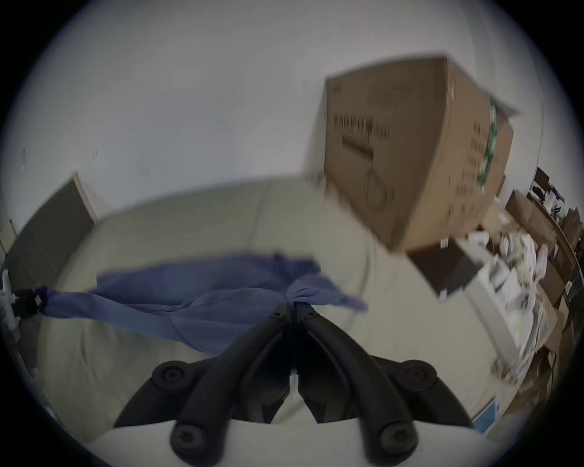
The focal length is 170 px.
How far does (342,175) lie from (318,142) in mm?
245

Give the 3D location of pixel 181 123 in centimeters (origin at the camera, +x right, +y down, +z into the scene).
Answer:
(-48.3, -48.4, 55.5)

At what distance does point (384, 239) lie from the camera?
1.399 feet

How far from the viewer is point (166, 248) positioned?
0.414 meters

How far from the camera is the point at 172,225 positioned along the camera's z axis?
0.499m

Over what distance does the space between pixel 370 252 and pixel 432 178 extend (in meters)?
0.226

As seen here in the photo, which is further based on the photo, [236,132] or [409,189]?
[236,132]

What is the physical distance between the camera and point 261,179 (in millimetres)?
761

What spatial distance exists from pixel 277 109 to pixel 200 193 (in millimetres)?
496

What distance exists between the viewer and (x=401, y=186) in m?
0.338

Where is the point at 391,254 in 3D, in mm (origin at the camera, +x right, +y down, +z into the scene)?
(251, 53, 390)

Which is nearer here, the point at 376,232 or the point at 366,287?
the point at 366,287

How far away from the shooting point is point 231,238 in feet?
1.443

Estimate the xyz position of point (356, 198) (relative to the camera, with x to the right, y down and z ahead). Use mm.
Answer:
(221, -122, 562)

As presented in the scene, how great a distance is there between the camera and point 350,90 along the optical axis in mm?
426

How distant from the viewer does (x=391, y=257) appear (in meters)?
0.383

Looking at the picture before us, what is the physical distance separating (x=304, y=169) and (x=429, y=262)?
2.255ft

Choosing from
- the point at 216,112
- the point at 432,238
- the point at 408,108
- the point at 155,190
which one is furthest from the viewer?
the point at 155,190

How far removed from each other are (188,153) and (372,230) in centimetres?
82.1

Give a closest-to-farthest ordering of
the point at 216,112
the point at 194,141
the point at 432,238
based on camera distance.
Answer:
the point at 432,238 < the point at 216,112 < the point at 194,141

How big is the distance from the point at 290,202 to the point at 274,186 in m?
0.144

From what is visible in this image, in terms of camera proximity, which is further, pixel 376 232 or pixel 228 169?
pixel 228 169

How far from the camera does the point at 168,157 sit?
632mm
